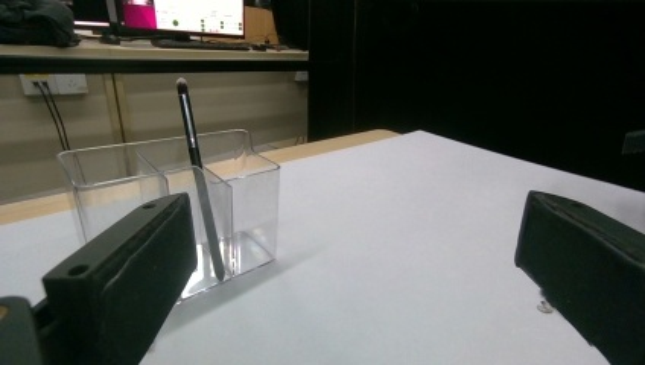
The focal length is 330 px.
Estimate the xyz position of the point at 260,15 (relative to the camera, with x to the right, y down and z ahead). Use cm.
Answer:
(-41.3, -111.1, 218.9)

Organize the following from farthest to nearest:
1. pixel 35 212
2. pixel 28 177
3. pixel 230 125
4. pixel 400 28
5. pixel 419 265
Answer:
pixel 230 125 > pixel 400 28 > pixel 28 177 > pixel 35 212 > pixel 419 265

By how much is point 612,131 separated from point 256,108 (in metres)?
1.507

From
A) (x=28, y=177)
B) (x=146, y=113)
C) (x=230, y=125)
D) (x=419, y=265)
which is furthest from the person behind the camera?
(x=230, y=125)

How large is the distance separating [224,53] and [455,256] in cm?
146.4

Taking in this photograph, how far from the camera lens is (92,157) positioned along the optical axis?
0.208 m

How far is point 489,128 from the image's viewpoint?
126.7cm

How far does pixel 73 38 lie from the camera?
114.1 cm

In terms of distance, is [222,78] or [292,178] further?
[222,78]

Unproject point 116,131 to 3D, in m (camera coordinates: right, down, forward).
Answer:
(-0.837, -0.207, 1.329)

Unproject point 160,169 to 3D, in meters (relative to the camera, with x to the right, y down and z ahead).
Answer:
(-0.120, -0.010, 0.242)

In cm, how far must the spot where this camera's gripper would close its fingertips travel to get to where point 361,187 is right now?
32.7

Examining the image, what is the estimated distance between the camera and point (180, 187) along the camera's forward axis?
19.8 centimetres

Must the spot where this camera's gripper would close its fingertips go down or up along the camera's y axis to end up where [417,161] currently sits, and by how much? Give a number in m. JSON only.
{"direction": "up", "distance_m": 0.042}

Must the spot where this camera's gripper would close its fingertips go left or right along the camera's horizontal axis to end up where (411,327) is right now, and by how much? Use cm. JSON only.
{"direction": "right", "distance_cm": 5.4}

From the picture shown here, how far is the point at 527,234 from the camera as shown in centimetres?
8.3

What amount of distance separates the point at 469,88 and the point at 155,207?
142.8 centimetres

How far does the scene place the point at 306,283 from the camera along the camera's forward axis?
26.4cm

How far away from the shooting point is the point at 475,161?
1.863ft

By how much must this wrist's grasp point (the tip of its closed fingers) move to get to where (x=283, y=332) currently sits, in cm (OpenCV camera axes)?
(-3.6, 9.3, 10.7)

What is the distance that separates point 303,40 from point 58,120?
1.491 m

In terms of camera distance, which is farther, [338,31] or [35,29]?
[338,31]

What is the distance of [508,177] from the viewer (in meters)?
0.519

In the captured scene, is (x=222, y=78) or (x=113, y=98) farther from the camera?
(x=222, y=78)

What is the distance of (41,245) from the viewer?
27.3cm

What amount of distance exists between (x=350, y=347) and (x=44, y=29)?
4.472 ft

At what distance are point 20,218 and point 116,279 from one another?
0.407m
